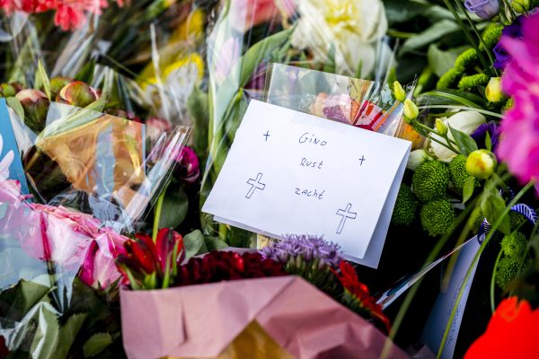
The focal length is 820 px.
Q1. How much jaw opening does the flower stem at (157, 214) require? (in inches) Just the number.
A1. 0.2

Q2. Decide: the purple allium flower at (304, 250) or the white note card at (310, 180), larger in actual size.
A2. white note card

Q3. Which is nearer to the camera, would you say: the purple allium flower at (304, 250) or the white note card at (310, 180)?
A3. purple allium flower

